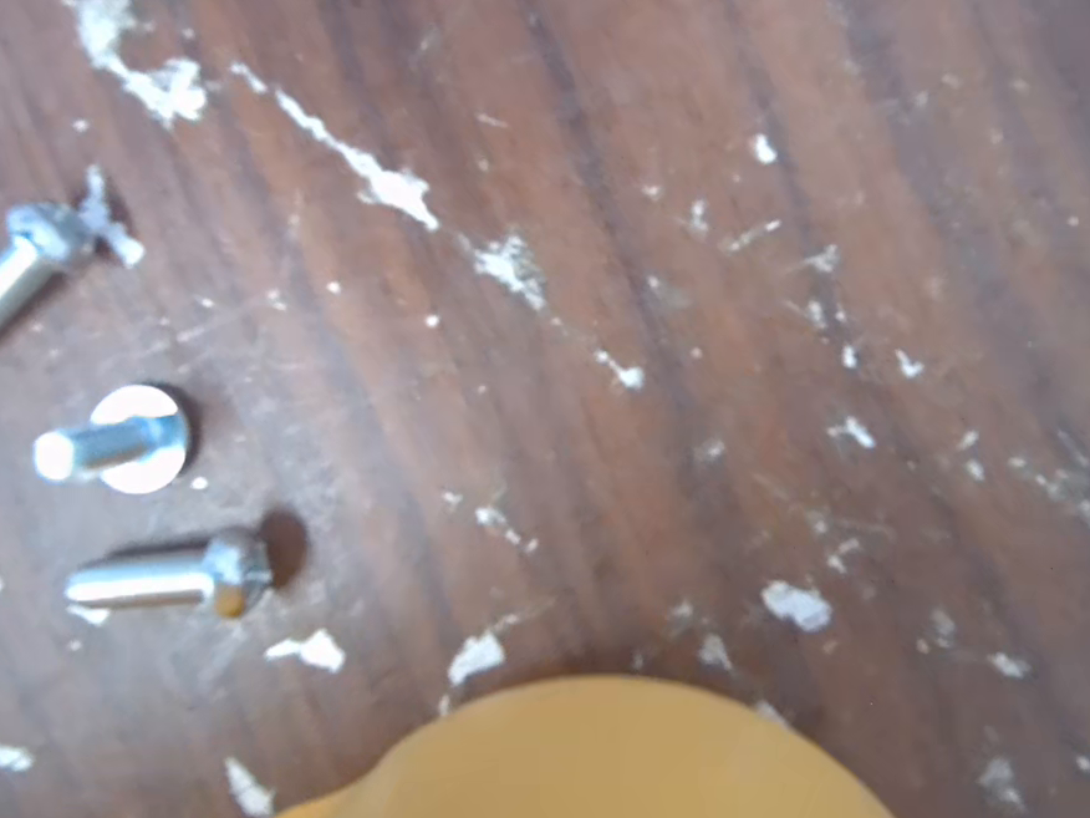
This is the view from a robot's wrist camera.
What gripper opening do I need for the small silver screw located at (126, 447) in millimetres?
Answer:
about 12 millimeters
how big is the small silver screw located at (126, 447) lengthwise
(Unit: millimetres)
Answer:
about 17 millimeters
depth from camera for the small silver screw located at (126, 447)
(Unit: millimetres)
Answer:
about 103 millimeters
